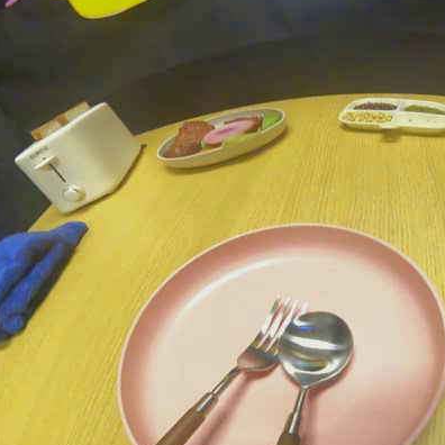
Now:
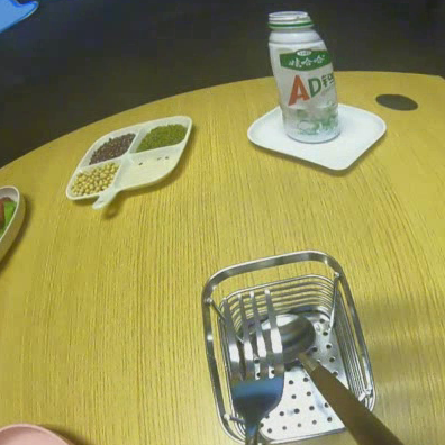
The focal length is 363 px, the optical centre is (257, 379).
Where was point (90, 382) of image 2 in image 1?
[391, 235]
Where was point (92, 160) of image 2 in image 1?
[358, 108]
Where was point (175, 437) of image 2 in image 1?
out of view
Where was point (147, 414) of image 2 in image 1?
out of view
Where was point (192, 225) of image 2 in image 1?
out of view
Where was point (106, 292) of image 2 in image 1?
[403, 181]
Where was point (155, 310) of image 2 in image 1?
out of view
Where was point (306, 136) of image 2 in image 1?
out of view
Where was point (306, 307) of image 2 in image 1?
out of view
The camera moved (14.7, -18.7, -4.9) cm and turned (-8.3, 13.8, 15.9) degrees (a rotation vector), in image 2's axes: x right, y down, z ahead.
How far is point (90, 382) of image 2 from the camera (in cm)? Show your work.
In image 1: (391, 235)
Lens distortion: too large to triangulate
Estimated depth ~ 29.3 cm
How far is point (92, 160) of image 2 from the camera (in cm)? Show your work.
In image 1: (358, 108)
Lens distortion: too large to triangulate
Estimated depth ~ 35.1 cm
